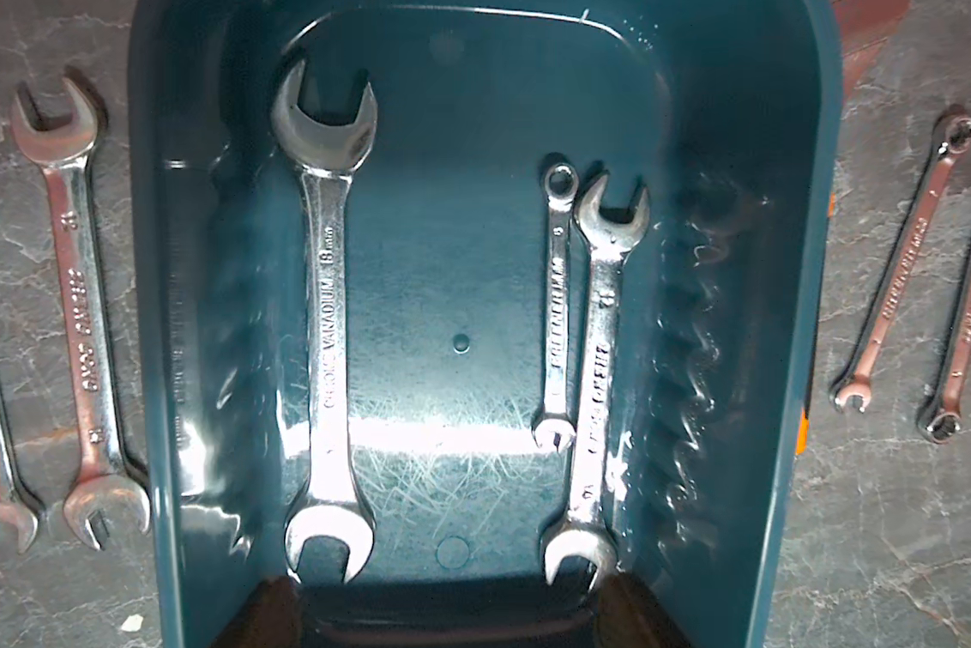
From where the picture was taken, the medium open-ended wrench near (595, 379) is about 0.212 m away.
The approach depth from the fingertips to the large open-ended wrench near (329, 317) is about 0.108 m.
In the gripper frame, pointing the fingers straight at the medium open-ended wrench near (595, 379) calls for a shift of 0.054 m to the right and 0.039 m down.
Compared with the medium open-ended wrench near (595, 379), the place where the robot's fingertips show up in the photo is lower.
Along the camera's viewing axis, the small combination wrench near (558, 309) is 0.206 m out.
